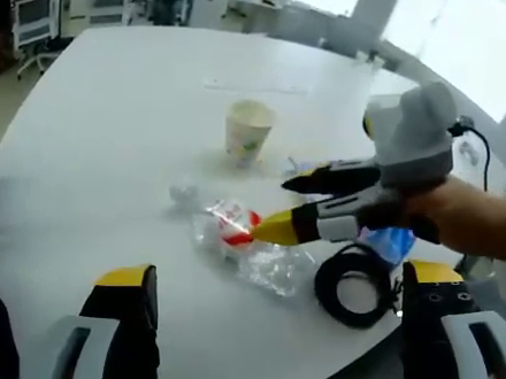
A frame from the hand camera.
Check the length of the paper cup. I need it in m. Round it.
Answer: Lengthwise, the paper cup comes in at around 0.09 m.
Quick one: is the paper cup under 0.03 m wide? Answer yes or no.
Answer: no
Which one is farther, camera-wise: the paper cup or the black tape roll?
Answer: Depth comparison of the paper cup and the black tape roll: the farther is the paper cup.
